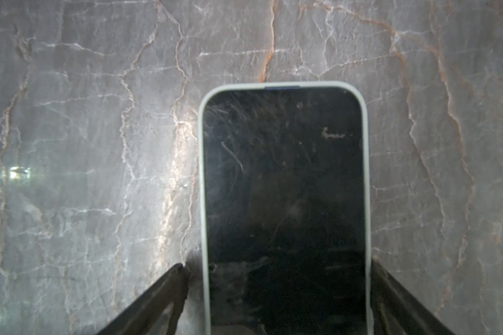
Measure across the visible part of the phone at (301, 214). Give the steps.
True span ≈ 8.1 cm
Edges: (200, 217), (370, 212)
Apparent span = √((370 - 200)² + (217 - 212)²) = 170 px
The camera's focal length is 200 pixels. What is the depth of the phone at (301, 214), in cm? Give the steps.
Distance from the camera = focal length × true span / apparent span = 200 × 8.1 / 170 = 9.5 cm
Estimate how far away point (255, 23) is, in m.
0.10
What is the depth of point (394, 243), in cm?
10.0
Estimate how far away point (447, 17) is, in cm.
10.1
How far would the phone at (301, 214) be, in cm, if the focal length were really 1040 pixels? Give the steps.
Distance from the camera = focal length × true span / apparent span = 1040 × 8.1 / 170 = 49.6 cm
